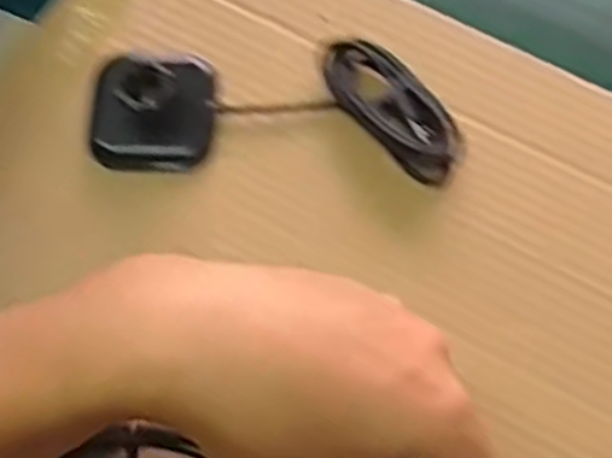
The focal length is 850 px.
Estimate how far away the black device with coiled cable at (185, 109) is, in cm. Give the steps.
Opposite edges: (91, 109), (459, 127)
True size ≈ 16.9 cm
Size in the image = sqrt((459 - 91)^2 + (127 - 109)^2) = 368 px
Distance from the camera = focal length * true size / size in the image = 850 * 16.9 / 368 = 39.0 cm
